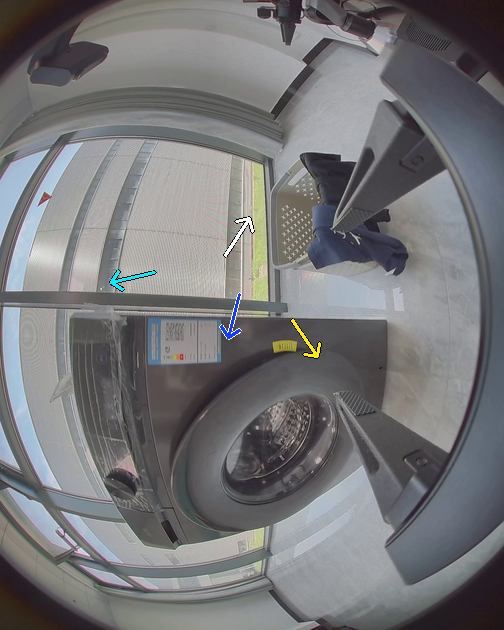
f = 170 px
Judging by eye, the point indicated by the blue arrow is two hundred sixty-eight millimetres from the camera.
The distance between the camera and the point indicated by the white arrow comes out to one thousand two hundred forty-two millimetres.
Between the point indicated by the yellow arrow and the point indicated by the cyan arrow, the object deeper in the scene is the point indicated by the cyan arrow.
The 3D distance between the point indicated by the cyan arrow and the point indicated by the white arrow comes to one thousand eighty-four millimetres.
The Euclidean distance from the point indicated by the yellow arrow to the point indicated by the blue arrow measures one hundred seventy-one millimetres.
